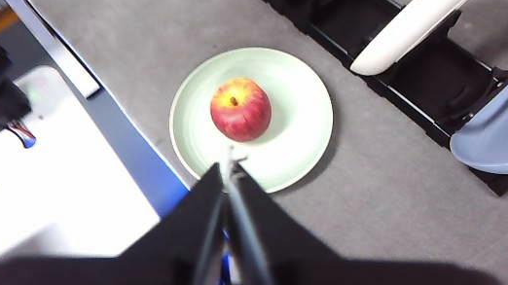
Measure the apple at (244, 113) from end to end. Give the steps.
Actual size: about 7.4 cm
Edges: (218, 87), (263, 132)
Size in pixels = sqrt((263 - 218)^2 + (132 - 87)^2) = 64 px
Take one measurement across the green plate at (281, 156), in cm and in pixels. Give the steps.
Actual size: about 19.8 cm
Edges: (173, 100), (330, 133)
Size in pixels = sqrt((330 - 173)^2 + (133 - 100)^2) = 160 px
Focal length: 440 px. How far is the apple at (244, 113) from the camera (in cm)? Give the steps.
Depth = focal length * actual size / size in pixels = 440 * 7.4 / 64 = 50.9 cm
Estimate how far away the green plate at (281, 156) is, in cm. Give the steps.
Depth = focal length * actual size / size in pixels = 440 * 19.8 / 160 = 54.5 cm
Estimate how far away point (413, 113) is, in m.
0.520
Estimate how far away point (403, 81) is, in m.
0.547
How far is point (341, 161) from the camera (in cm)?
51.8
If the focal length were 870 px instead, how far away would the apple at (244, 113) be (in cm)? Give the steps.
Depth = focal length * actual size / size in pixels = 870 * 7.4 / 64 = 100.6 cm
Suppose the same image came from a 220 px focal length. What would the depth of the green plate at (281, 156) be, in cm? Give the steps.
Depth = focal length * actual size / size in pixels = 220 * 19.8 / 160 = 27.2 cm
